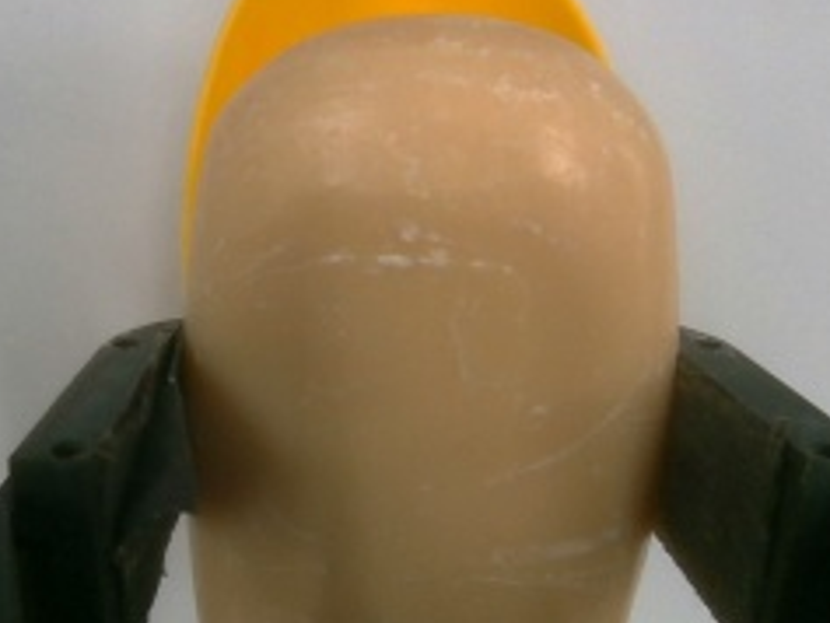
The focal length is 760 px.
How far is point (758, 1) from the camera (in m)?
0.178
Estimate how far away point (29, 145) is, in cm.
17.2
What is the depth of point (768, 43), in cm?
18.0
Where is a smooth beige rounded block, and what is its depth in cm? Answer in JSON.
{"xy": [432, 271], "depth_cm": 7.2}
